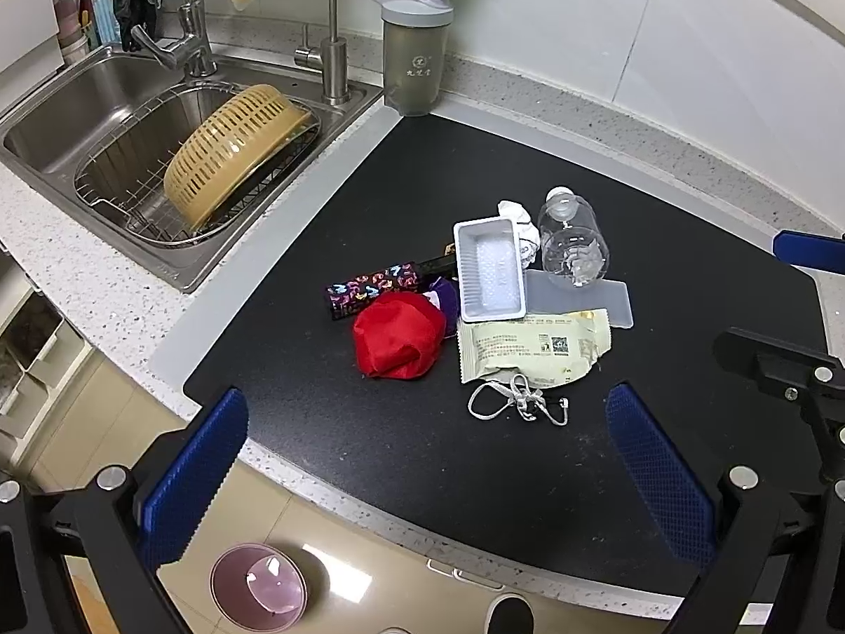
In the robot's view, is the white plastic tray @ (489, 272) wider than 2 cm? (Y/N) Y
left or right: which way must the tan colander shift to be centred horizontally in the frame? Right
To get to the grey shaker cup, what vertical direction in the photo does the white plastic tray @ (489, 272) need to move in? Up
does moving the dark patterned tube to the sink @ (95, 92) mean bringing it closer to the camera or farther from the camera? Farther
